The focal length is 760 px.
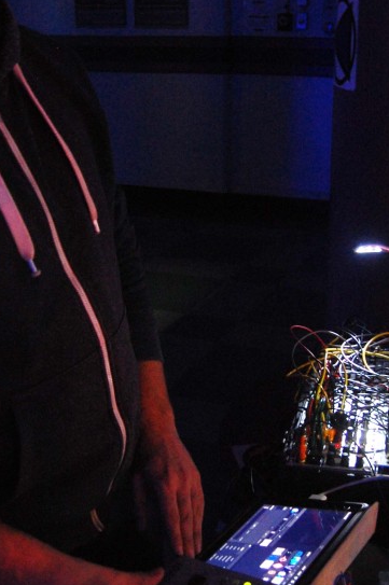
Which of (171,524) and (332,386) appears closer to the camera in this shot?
(171,524)

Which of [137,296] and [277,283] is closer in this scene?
[137,296]

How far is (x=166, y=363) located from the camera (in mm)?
3602

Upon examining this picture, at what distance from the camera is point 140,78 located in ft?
20.8

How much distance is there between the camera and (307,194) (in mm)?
6058

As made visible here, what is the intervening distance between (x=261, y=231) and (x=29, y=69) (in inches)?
184

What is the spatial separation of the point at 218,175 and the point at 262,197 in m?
0.41

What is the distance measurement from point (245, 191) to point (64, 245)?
5.35 m

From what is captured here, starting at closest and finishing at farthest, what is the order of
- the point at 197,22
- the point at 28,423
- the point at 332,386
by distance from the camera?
the point at 28,423
the point at 332,386
the point at 197,22

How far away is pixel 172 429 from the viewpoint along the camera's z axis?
1.23 meters

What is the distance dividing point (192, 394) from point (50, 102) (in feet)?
7.69

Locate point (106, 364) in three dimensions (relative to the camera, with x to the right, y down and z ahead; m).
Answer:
(-0.12, 0.10, 1.07)

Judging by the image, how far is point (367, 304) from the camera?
2.67 m

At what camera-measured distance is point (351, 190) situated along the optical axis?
264 centimetres

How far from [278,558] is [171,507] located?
179mm

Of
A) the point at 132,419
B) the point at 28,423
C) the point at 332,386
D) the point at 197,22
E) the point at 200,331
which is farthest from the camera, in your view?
the point at 197,22

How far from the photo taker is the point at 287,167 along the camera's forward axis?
604 centimetres

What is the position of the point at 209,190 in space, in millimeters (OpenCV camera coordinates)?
(127, -854, 6375)

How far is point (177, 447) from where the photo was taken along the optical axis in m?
1.21

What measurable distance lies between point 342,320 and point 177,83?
3.84 metres

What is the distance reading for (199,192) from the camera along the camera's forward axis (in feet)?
21.2

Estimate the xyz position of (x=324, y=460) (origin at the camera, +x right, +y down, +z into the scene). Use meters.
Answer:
(0.26, 0.34, 1.54)

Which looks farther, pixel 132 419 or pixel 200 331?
pixel 200 331
